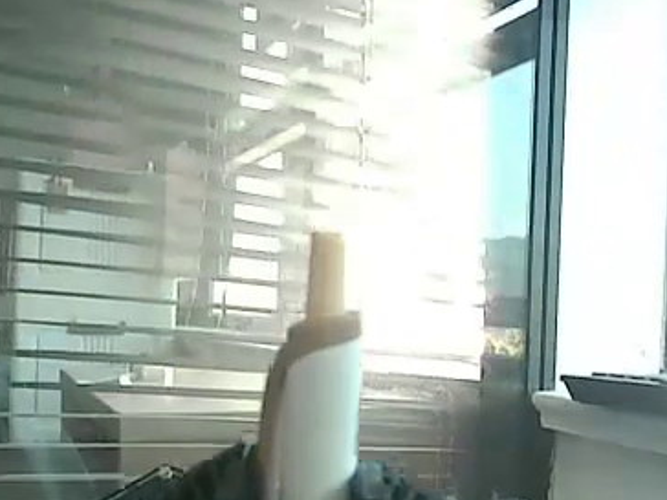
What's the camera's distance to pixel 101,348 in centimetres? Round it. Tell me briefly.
Somewhere near 65cm.
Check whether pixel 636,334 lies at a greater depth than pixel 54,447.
yes
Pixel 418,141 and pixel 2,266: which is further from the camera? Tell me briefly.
Pixel 418,141, by depth.
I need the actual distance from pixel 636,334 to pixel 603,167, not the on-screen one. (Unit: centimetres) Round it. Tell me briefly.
Estimated: 16cm.
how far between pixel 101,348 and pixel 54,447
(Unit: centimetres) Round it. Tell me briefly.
They're about 8cm apart.
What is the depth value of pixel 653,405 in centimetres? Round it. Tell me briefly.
Maybe 59cm.
